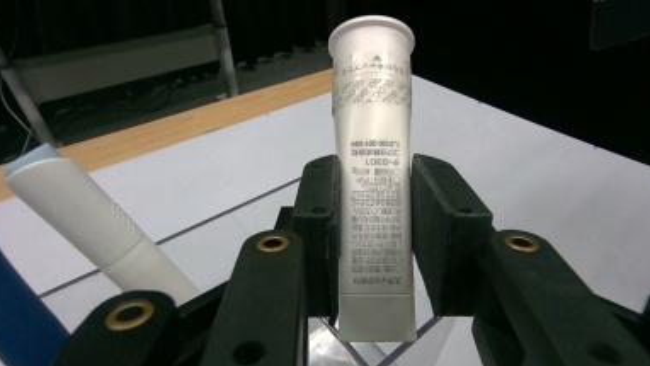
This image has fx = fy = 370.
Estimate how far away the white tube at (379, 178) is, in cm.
9.8
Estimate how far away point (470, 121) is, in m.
0.378
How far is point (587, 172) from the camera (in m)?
0.311
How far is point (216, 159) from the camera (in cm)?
31.7
